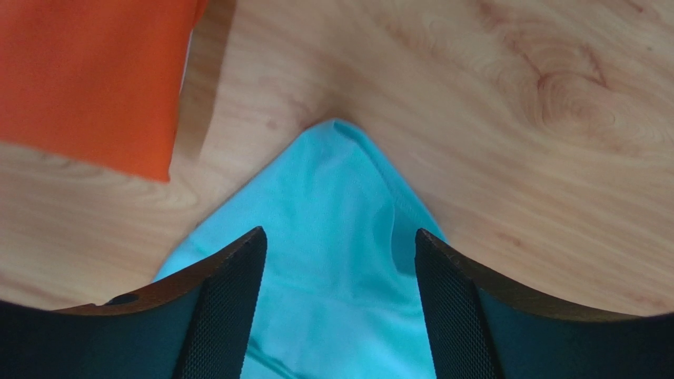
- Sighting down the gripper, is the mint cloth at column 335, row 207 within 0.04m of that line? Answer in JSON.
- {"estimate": false}
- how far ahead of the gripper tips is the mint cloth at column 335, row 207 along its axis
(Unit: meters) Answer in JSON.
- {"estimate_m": 0.069}
